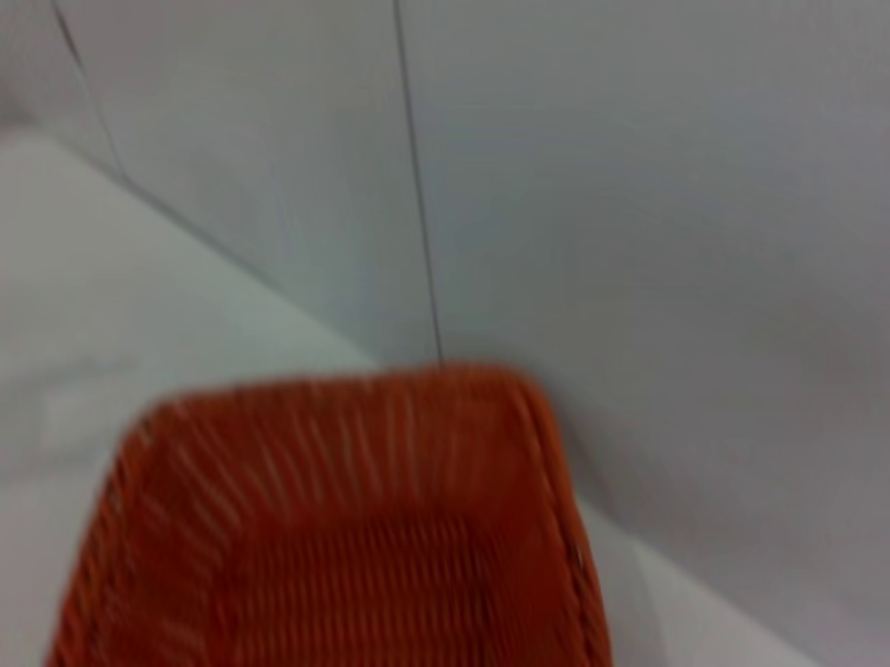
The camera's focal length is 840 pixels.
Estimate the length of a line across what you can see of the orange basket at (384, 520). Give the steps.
Physical size: about 21.8 cm
Edge pixels: (93, 517), (577, 517)
Apparent size = 577 - 93 = 484 px
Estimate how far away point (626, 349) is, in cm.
35.8
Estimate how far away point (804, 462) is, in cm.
32.0
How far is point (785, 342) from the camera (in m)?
0.292
